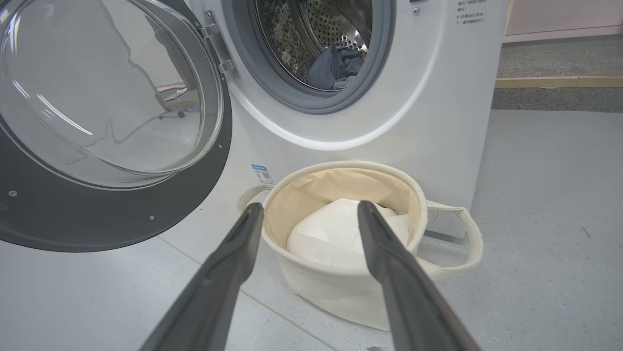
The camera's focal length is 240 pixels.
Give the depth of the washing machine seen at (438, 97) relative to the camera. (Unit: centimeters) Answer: Somewhere near 35.9 cm.
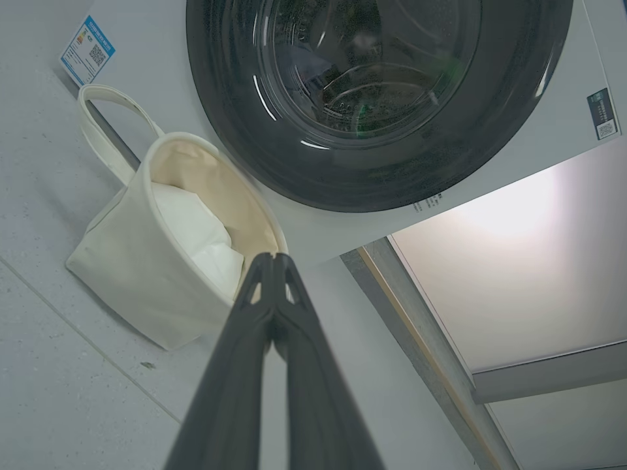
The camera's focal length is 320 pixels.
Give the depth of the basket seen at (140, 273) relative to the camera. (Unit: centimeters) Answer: Somewhere near 42.0 cm.
